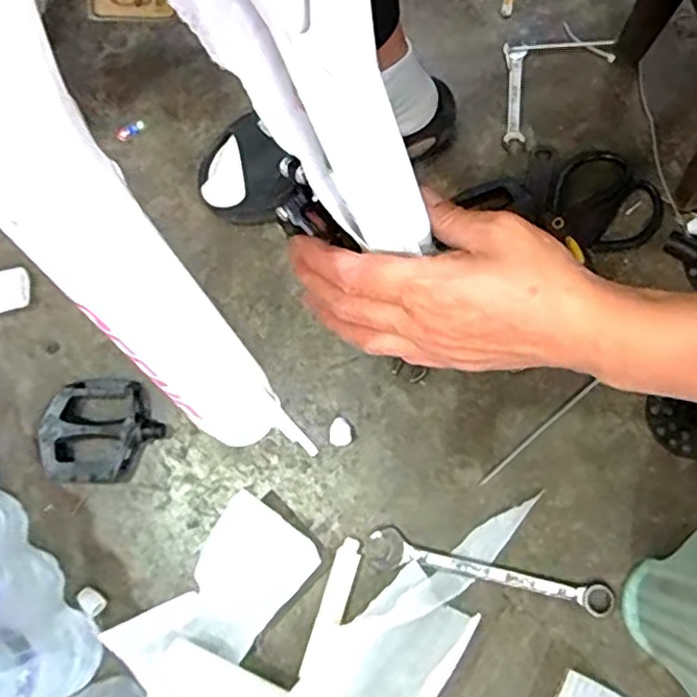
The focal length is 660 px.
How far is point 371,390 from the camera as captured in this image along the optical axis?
2.148 ft

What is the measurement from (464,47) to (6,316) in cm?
56.3

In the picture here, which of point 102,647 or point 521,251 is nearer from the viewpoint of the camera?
point 521,251

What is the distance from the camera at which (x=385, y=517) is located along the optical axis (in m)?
0.62

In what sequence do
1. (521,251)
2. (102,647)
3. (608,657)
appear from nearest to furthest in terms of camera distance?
1. (521,251)
2. (608,657)
3. (102,647)

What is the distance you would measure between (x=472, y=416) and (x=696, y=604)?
0.784 ft

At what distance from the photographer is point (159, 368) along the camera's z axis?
0.947 feet

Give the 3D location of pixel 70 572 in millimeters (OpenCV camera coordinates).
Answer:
(-230, 184, 656)

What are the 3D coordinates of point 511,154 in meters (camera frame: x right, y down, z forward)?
(0.178, -0.211, 0.681)

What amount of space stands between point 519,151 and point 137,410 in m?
0.46

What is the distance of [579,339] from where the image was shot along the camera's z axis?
0.32 m

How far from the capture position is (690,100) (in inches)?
25.98

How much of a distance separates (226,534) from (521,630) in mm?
261

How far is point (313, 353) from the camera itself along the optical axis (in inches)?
26.35

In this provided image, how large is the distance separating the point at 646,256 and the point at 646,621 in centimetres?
32.7

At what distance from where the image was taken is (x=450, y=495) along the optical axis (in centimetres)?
61.7

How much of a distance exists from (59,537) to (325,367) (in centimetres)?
26.8

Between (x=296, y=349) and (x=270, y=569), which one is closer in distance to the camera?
(x=270, y=569)

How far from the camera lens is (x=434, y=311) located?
33.4 centimetres

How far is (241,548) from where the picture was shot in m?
0.61

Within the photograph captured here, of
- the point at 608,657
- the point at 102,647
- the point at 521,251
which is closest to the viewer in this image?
the point at 521,251

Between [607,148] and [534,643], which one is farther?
[607,148]

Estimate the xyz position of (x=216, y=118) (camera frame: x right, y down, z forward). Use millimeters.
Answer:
(-144, -260, 746)
